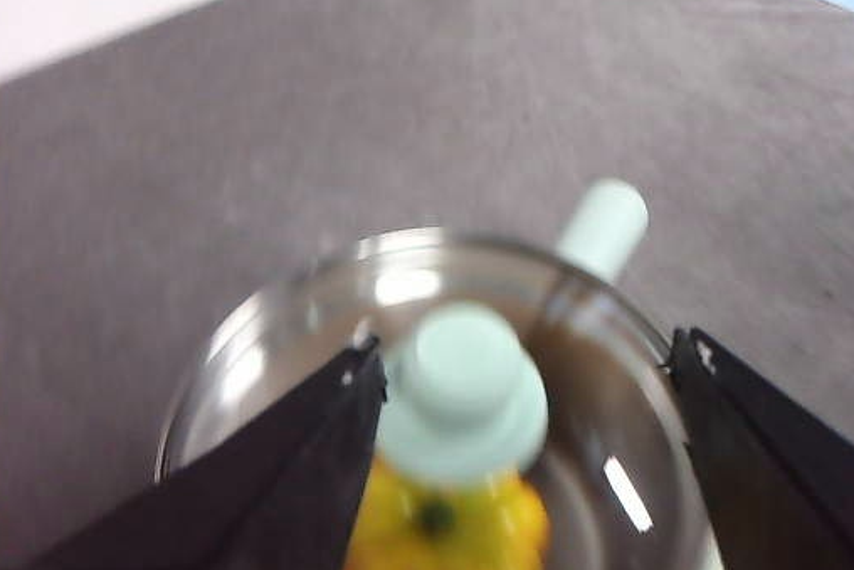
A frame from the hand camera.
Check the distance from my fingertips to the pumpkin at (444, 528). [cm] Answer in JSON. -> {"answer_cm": 14.1}
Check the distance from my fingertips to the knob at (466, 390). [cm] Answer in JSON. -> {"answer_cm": 7.5}
